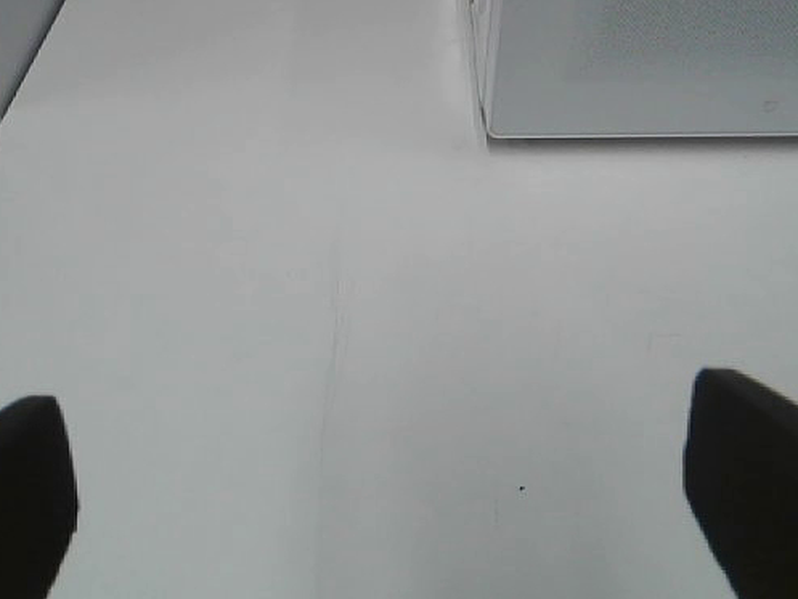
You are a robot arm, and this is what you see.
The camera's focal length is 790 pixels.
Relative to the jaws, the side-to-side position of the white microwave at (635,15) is 15.2 centimeters to the right.
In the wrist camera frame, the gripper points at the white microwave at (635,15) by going up.
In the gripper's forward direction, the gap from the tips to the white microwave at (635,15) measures 37.8 centimeters.
